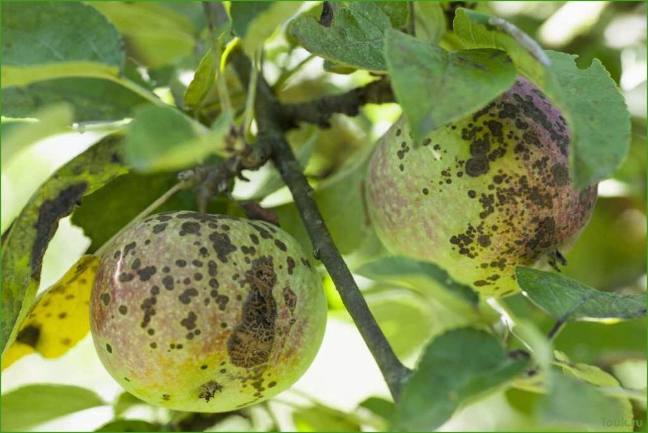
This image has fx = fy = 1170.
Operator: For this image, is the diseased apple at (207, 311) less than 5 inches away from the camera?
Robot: no
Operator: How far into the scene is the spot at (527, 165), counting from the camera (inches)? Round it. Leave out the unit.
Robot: 14
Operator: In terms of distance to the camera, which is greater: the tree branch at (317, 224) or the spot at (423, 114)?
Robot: tree branch at (317, 224)
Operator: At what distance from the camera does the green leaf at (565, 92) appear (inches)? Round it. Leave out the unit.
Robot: 12
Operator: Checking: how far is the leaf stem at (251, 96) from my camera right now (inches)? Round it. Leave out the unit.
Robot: 12
